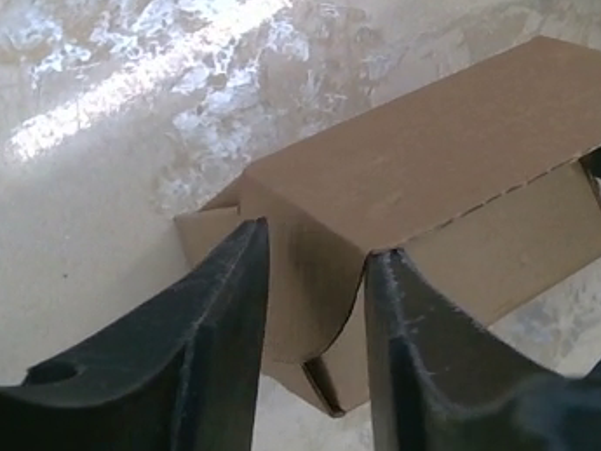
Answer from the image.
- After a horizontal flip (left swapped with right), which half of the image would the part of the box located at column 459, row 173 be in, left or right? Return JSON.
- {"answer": "left"}
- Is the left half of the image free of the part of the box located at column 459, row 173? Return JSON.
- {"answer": "yes"}
